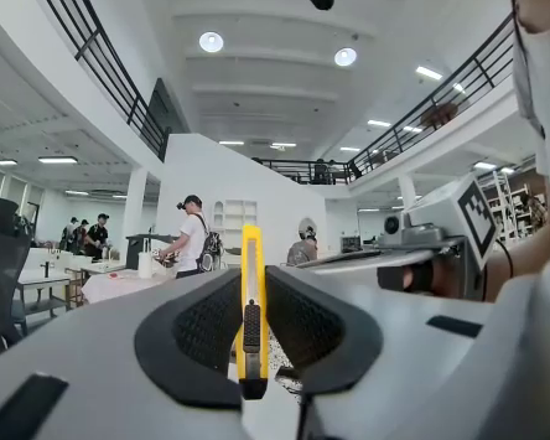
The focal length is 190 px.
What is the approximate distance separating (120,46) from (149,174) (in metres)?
2.409

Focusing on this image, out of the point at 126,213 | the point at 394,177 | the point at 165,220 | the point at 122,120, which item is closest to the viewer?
the point at 122,120

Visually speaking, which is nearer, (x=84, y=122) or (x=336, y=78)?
(x=84, y=122)

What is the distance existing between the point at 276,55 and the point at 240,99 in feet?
6.471

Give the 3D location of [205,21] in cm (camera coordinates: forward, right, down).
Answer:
(251.4, -147.3, -436.4)

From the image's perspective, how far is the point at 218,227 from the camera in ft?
12.234

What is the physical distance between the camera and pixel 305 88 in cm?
498.9

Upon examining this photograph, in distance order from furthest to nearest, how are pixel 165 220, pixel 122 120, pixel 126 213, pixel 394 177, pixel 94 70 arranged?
pixel 394 177
pixel 165 220
pixel 126 213
pixel 122 120
pixel 94 70

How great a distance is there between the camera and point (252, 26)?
9.333 ft

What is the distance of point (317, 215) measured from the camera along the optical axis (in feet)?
14.675

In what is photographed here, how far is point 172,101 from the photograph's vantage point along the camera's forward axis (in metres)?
3.888

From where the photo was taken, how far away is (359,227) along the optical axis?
7231mm

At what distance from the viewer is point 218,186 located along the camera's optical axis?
3.843 metres

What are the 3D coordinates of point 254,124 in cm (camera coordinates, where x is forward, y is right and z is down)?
(655.9, -74.8, -368.6)

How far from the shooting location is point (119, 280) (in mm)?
1258

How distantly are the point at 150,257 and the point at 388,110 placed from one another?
803.1 cm

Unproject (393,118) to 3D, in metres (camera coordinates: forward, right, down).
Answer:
(6.060, 4.772, -3.728)

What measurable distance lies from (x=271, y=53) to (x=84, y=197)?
7.297 meters

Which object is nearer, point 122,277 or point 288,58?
point 122,277

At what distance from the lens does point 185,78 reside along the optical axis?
3869mm

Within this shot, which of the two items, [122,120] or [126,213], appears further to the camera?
[126,213]

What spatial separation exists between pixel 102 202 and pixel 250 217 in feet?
16.289

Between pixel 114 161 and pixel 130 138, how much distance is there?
117.6 cm
